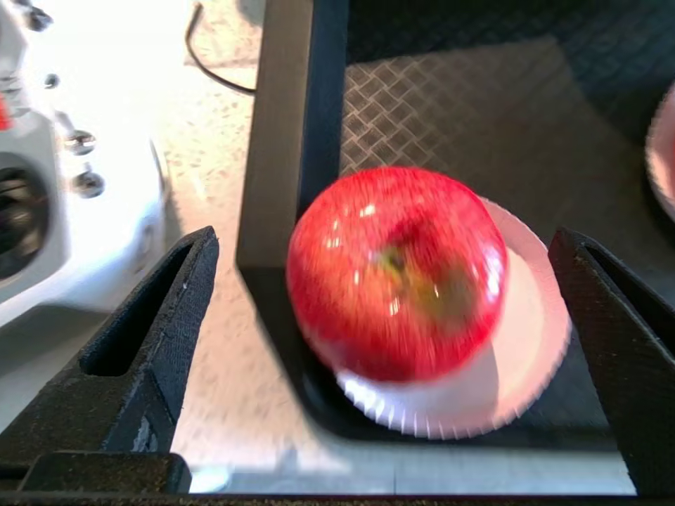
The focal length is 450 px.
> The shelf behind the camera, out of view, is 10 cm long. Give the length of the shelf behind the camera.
10 cm
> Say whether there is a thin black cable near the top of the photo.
Yes, there is.
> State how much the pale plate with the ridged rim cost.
I can't tell what the plate cost from a photo.
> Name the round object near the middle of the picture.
It is a shiny red apple, possibly an artificial one.
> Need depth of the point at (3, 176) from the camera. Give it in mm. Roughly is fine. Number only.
185
